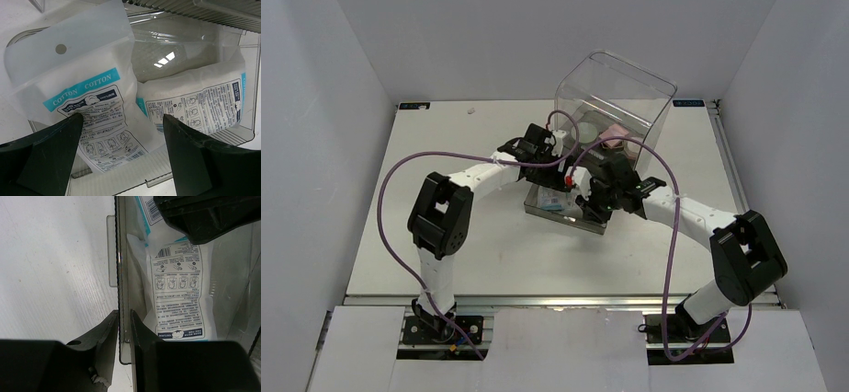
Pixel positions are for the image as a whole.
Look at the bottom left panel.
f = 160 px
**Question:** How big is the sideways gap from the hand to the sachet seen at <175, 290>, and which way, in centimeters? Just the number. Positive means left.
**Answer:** -5.2

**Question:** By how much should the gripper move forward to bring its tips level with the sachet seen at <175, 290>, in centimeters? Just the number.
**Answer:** 2.8

